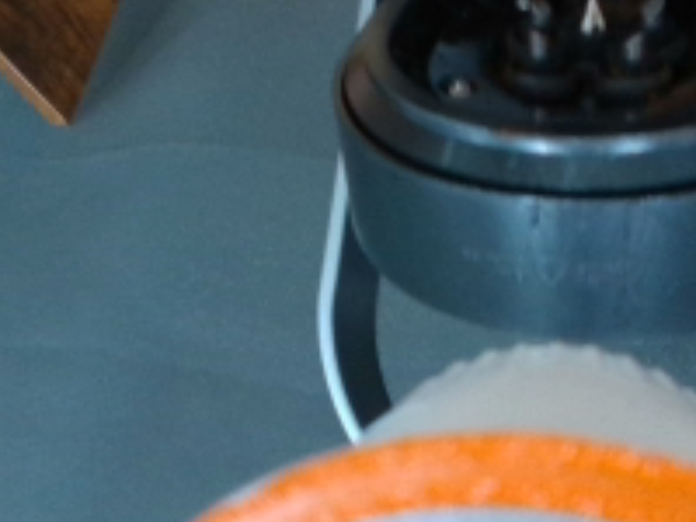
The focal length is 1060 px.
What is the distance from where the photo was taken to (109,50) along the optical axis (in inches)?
25.70

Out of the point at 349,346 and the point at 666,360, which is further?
the point at 666,360

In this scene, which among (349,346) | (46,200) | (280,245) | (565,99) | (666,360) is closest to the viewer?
(565,99)

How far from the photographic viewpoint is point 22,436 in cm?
53.6

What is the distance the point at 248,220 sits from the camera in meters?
0.56

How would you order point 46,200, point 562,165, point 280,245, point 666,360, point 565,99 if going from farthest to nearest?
point 46,200 > point 280,245 > point 666,360 > point 565,99 > point 562,165

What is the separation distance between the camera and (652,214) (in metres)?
0.18

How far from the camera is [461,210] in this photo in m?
0.19

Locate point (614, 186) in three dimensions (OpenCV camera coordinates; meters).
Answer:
(0.045, -0.013, 0.179)

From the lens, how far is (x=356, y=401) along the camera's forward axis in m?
0.26

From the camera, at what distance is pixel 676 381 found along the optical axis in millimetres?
461

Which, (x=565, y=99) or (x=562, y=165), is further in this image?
(x=565, y=99)

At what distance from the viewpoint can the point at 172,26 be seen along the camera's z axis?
644 millimetres

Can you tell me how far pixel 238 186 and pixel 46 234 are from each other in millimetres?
114

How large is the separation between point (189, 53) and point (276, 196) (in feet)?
0.41

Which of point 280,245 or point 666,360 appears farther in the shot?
point 280,245

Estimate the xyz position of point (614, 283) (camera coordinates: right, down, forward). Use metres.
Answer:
(0.047, 0.004, 0.187)

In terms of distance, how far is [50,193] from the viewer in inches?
23.98

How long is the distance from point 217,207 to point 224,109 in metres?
0.07

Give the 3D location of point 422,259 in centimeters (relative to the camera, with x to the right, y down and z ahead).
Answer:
(1.4, 0.0, 20.4)

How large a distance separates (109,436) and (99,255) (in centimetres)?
10.5

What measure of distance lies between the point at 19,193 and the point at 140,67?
0.10m

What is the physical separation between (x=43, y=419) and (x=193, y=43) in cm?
23.7
